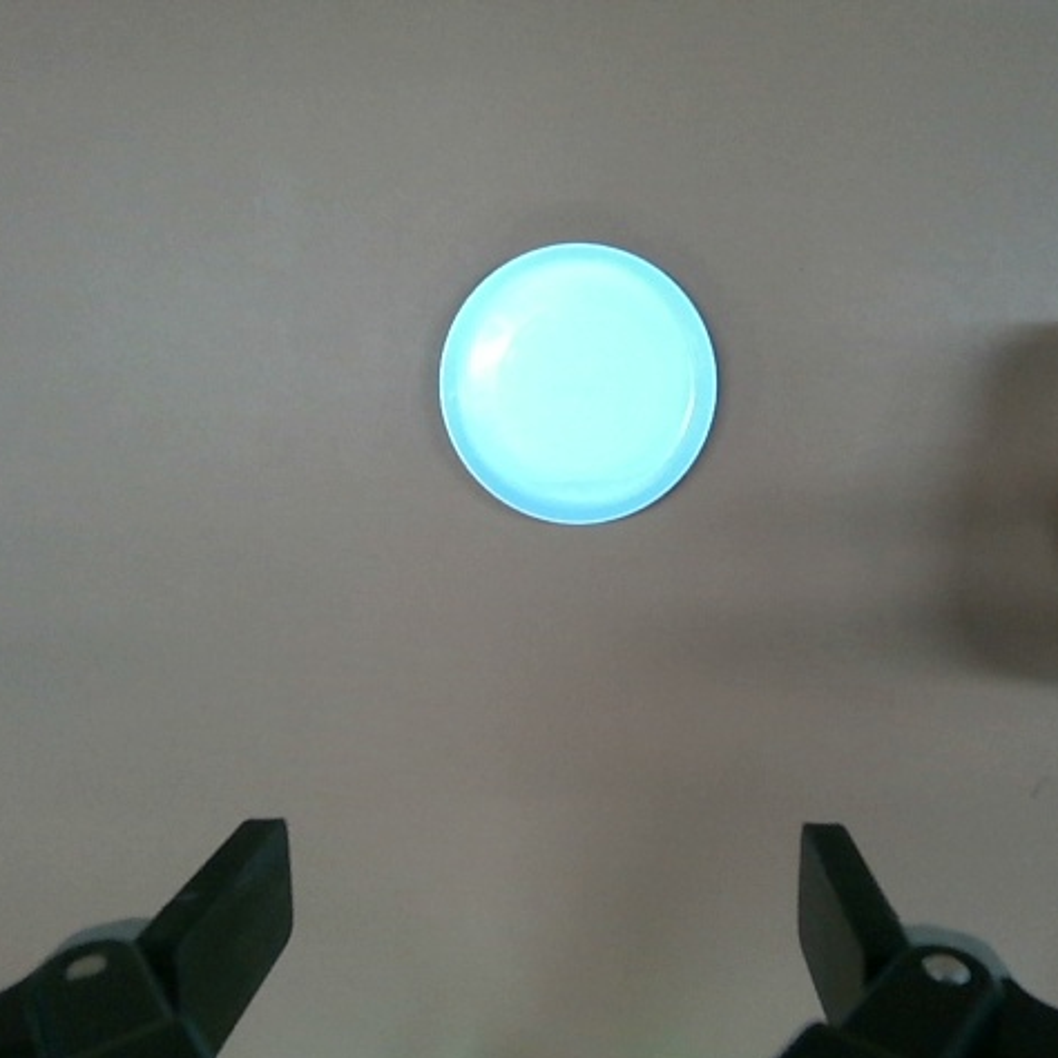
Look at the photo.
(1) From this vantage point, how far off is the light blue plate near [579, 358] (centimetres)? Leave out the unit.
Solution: 59.2
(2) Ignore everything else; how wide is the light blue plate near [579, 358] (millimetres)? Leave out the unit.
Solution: 186
